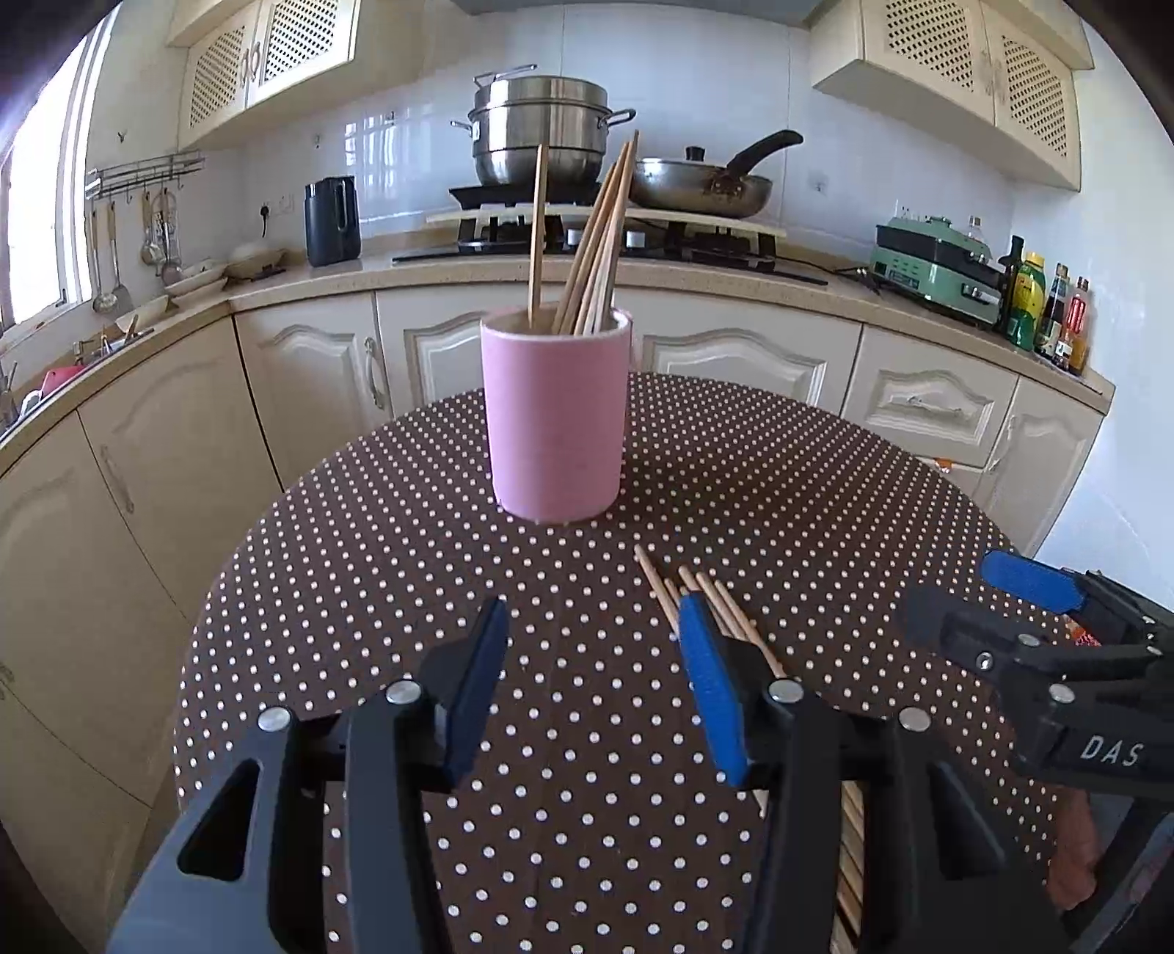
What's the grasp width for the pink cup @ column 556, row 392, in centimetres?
7.7
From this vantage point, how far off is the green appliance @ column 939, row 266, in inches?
24.4
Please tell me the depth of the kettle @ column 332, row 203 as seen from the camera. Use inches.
30.9
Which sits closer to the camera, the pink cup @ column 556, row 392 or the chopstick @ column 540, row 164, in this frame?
pink cup
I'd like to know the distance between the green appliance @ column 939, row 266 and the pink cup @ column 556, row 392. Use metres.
0.915
